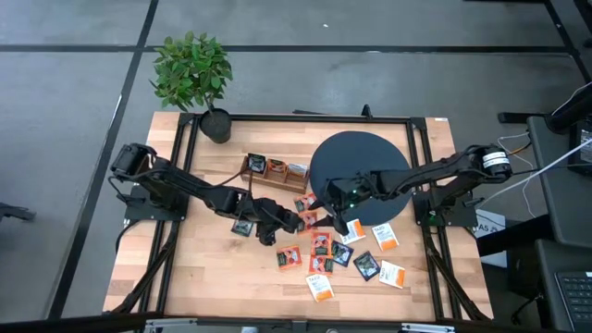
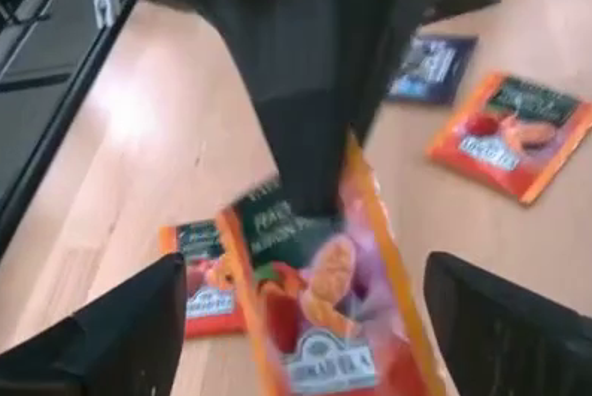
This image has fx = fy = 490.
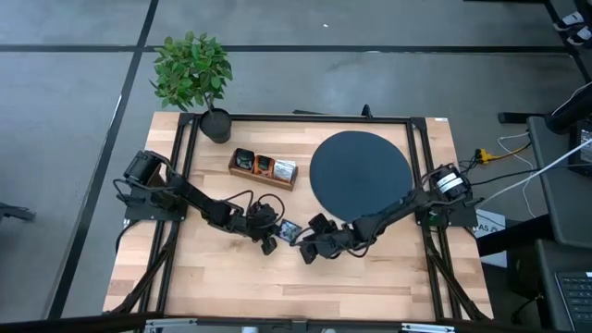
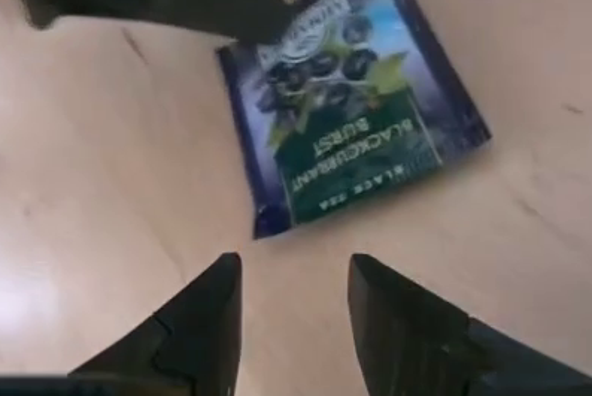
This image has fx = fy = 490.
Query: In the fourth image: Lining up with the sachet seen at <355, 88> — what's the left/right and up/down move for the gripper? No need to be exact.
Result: Just 0.02 m right and 0.04 m up.
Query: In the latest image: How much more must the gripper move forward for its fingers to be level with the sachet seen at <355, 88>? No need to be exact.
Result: 0.05 m from the fingertips.
